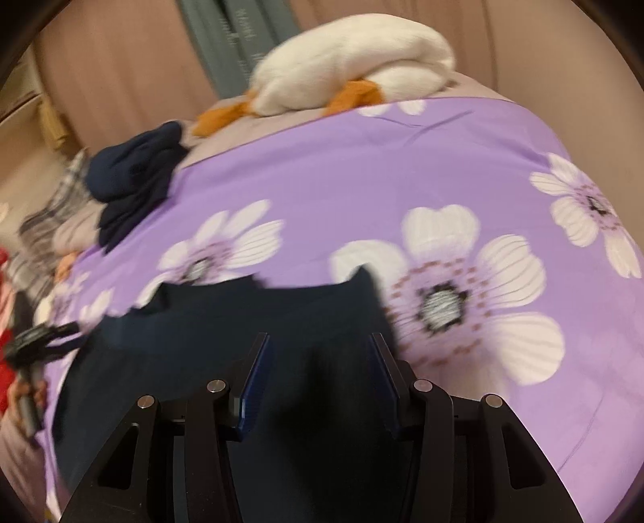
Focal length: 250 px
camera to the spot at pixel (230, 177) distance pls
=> 0.422 metres
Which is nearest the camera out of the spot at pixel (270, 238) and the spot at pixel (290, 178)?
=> the spot at pixel (270, 238)
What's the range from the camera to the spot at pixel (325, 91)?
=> 0.425 metres
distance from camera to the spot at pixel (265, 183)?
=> 0.395 metres
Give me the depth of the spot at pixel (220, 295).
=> 0.226 metres
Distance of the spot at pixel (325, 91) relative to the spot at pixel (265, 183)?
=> 0.261 metres
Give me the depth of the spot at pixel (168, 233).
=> 0.402 metres
